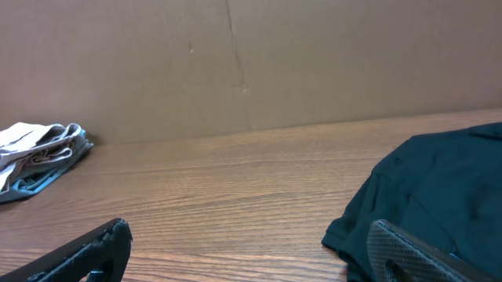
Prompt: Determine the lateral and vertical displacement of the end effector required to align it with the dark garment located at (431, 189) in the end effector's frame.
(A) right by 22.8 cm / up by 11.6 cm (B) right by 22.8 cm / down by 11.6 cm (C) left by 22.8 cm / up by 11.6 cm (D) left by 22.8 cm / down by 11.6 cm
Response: B

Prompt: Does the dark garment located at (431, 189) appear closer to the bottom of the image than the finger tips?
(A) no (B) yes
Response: A

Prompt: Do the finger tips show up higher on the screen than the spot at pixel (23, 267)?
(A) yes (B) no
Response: A

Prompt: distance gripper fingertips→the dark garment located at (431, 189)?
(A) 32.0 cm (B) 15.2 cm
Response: A

